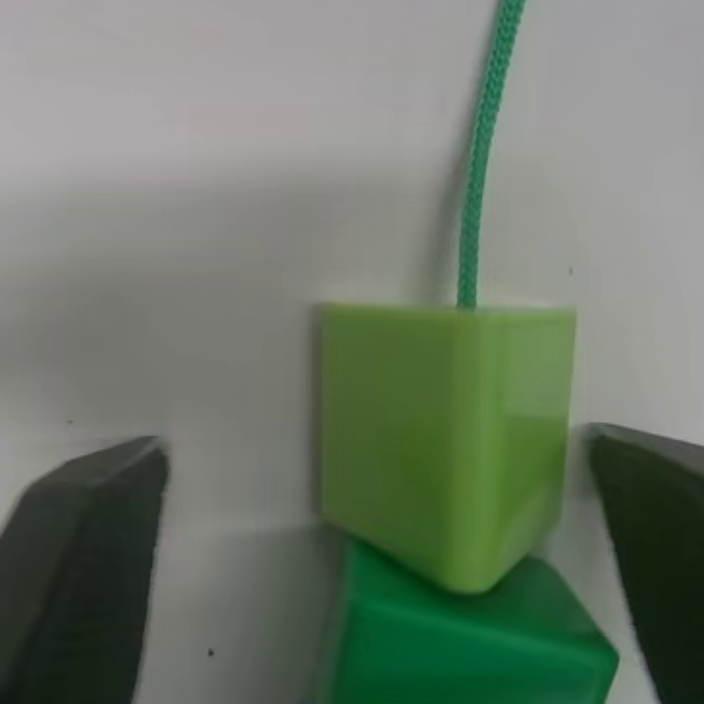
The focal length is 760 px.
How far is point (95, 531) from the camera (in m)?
0.074
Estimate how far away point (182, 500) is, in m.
0.110
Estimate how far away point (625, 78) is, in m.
0.100
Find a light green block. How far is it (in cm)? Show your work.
Location: (442, 398)
Edges: (445, 587), (448, 307)
Size in pixels = sqrt((448 - 445)**2 + (587 - 307)**2) = 280 px
Real size ~ 3.1 cm
Distance = focal length * real size / size in pixels = 760 * 3.1 / 280 = 8.4 cm
